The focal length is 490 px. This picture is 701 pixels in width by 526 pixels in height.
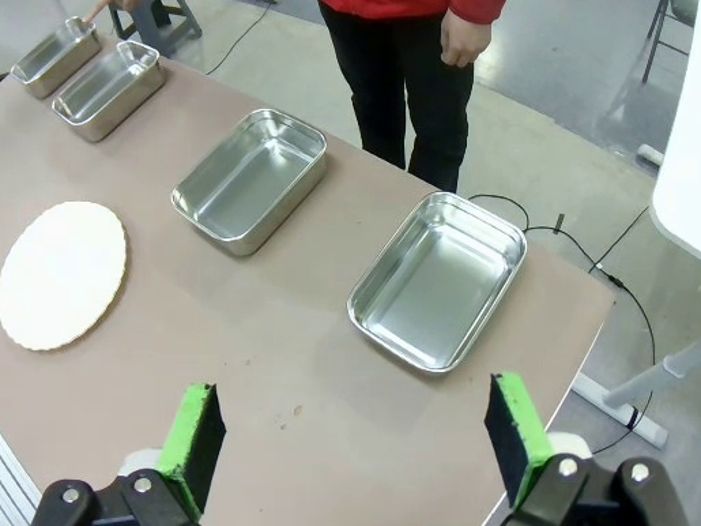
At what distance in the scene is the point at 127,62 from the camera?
0.77 meters

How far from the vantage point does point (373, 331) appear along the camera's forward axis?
0.50 m

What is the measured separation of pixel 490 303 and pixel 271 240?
0.27 metres

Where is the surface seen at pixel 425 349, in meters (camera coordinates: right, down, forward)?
(0.080, 0.092, 0.516)

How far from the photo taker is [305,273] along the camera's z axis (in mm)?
568

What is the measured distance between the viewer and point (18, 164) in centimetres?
71.4

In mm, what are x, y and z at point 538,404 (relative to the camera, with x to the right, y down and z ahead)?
(196, 146, 474)

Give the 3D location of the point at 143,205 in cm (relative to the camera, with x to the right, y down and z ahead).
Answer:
(-28.7, -8.0, 63.9)

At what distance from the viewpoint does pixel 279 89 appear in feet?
6.68

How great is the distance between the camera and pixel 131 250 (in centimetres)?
60.5

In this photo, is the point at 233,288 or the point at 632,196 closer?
the point at 233,288

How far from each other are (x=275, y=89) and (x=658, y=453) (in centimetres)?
199.8

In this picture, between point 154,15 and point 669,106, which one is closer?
point 669,106

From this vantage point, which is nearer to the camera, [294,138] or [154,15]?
[294,138]

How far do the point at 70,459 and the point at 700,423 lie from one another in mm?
1604

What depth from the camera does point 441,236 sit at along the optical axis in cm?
57.4

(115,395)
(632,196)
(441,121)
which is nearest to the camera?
(115,395)

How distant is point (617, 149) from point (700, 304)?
2.253ft

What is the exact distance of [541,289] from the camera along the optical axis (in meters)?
0.53

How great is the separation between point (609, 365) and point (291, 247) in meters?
1.18

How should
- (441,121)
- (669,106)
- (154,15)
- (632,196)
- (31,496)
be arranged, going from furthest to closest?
(154,15) → (669,106) → (632,196) → (441,121) → (31,496)

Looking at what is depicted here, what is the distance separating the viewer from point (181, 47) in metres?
2.27

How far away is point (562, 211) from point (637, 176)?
385 millimetres
